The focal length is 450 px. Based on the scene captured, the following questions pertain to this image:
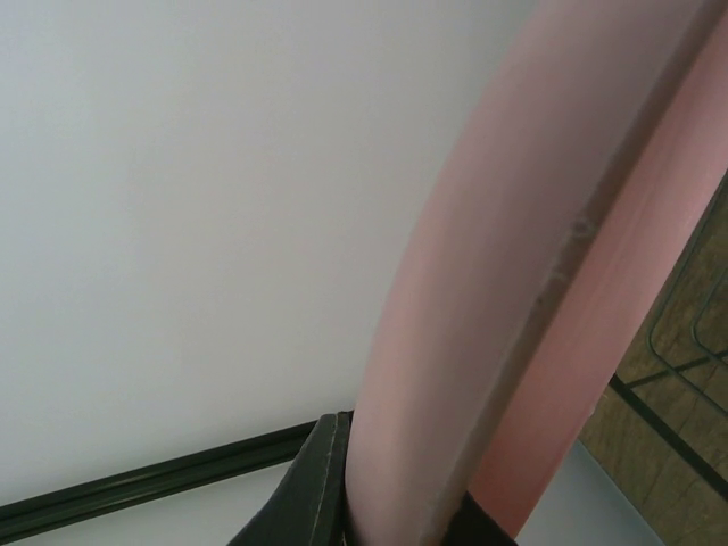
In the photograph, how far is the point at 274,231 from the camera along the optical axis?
0.408m

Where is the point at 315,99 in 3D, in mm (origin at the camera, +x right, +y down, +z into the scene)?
(-43, -143, 357)

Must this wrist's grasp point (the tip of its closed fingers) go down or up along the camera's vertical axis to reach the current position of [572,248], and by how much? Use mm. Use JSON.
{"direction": "up", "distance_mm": 38}

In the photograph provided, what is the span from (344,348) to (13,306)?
0.312 m

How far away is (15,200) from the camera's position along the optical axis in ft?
1.059

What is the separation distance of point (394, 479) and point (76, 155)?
35.9 centimetres

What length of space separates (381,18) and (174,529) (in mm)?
547

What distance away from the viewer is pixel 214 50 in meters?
0.316

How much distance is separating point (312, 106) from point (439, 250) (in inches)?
12.97

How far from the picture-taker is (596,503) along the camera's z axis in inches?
19.79

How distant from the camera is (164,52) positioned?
1.006 feet

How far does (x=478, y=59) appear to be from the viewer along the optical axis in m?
0.382

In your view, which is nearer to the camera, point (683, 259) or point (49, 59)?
point (49, 59)

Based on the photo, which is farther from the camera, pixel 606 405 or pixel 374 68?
pixel 606 405

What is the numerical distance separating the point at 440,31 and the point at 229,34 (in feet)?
0.546

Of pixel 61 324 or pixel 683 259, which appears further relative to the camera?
pixel 61 324

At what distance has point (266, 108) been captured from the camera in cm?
34.9

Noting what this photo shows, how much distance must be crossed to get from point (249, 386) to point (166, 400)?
0.286 feet

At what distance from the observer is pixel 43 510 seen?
1.560ft

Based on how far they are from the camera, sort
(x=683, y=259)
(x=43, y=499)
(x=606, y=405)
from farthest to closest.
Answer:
(x=43, y=499) > (x=606, y=405) > (x=683, y=259)

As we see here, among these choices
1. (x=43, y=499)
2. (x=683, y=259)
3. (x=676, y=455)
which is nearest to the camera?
(x=683, y=259)

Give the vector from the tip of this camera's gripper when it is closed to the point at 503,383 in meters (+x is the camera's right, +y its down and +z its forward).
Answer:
(0.015, -0.022, -0.044)

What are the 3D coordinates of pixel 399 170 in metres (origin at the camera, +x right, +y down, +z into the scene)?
(0.029, -0.099, 0.415)

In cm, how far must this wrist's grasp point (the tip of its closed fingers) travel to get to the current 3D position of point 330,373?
44.7

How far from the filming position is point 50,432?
44.1 cm

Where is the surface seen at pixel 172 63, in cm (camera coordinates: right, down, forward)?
(-13.9, -15.1, 31.2)

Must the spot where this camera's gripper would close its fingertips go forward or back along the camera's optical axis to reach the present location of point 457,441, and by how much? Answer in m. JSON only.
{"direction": "back", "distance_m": 0.041}
